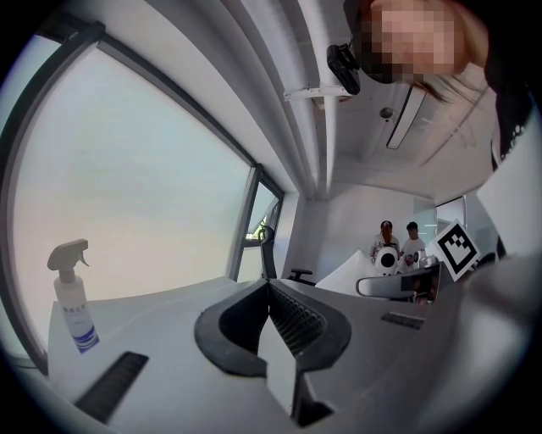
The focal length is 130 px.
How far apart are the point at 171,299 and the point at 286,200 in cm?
188.9

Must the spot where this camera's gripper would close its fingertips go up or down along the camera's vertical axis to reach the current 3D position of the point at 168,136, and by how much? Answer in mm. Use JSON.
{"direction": "up", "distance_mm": 524}

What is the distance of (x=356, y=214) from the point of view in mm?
2307

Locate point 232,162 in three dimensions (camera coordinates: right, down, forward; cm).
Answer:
(-33.6, -50.2, 108.9)

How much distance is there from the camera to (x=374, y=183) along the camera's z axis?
7.369ft

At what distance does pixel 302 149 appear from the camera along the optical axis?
125.3 cm

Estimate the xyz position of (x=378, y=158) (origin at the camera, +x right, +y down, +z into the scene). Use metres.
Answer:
(2.517, -1.344, 2.256)

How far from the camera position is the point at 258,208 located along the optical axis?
1.797 meters

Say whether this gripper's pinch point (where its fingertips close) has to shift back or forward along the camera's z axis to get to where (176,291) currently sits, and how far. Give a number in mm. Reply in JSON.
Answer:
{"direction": "forward", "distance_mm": 313}

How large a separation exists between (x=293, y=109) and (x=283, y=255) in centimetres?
181.1

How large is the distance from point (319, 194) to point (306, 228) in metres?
0.762

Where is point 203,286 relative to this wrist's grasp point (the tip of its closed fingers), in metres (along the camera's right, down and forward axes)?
(-0.325, 0.283, 0.423)

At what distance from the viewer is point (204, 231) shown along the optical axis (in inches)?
37.39

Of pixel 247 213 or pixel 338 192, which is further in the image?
pixel 338 192

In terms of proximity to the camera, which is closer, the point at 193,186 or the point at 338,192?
the point at 193,186

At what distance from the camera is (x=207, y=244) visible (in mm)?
994

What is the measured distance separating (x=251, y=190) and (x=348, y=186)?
2239mm

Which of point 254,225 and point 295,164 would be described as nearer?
point 295,164

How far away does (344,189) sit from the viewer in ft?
8.093

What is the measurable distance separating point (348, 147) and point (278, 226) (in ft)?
7.887

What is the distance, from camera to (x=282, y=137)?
3.660 feet

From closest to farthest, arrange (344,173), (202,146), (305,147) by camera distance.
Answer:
(202,146), (305,147), (344,173)

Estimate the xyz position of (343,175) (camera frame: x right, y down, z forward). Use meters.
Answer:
(1.636, -0.917, 2.526)

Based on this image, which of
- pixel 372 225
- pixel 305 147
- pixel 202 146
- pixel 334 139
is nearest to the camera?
pixel 202 146

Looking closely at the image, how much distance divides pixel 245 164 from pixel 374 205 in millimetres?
2591

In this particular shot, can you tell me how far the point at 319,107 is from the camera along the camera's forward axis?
0.733 m

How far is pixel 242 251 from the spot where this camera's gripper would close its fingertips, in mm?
1235
